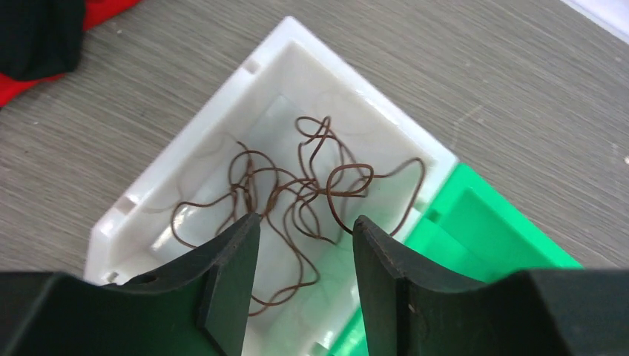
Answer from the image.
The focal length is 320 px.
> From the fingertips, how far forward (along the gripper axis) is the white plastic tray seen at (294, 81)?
9.5cm
